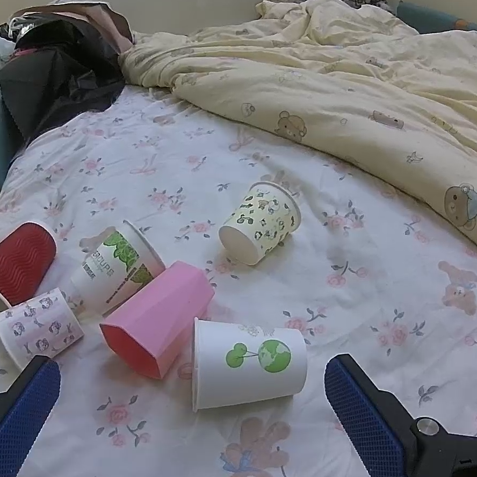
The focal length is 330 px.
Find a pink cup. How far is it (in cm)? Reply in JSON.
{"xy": [150, 328], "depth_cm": 25.1}
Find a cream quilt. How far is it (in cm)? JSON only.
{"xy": [448, 117], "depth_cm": 38.5}
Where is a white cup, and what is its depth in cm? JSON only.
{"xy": [239, 362], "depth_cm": 21.3}
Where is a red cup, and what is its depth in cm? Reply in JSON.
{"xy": [6, 277], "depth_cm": 31.1}
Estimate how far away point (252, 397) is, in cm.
22.1
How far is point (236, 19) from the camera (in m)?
1.222
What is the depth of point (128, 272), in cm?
30.8
